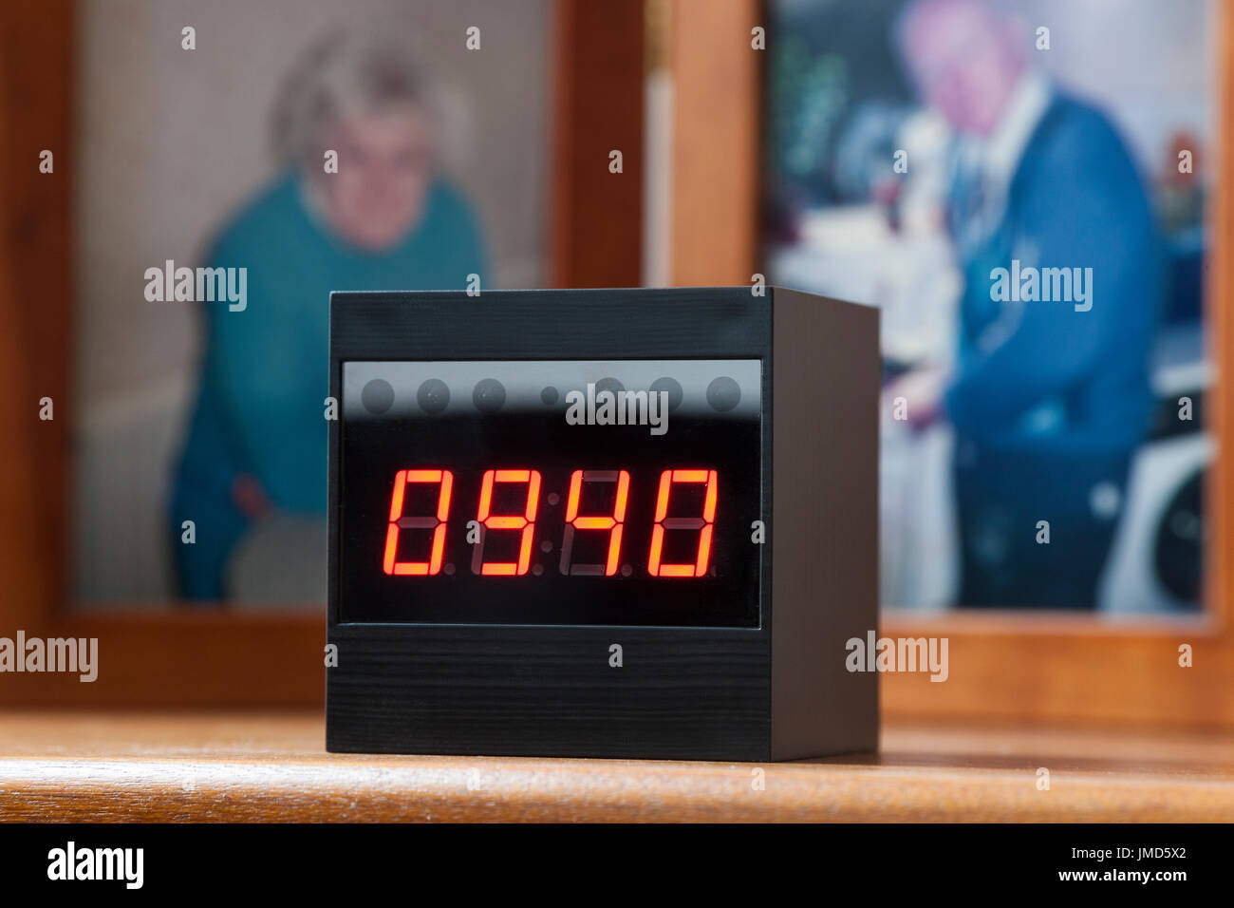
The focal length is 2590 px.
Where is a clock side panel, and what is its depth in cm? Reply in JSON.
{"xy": [825, 525], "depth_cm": 46.9}
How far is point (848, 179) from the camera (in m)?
0.59
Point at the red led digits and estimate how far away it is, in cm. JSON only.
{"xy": [570, 522], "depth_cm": 45.4}
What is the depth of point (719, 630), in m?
0.45
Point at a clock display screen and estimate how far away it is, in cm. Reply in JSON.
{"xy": [553, 493], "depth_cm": 45.5}
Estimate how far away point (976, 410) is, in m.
0.58
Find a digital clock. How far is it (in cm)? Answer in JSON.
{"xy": [601, 521], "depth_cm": 45.3}
